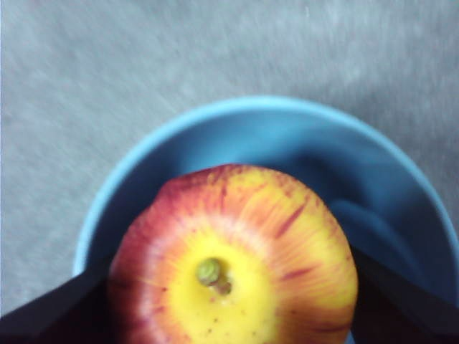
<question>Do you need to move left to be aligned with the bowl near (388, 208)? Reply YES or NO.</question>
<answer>NO.</answer>
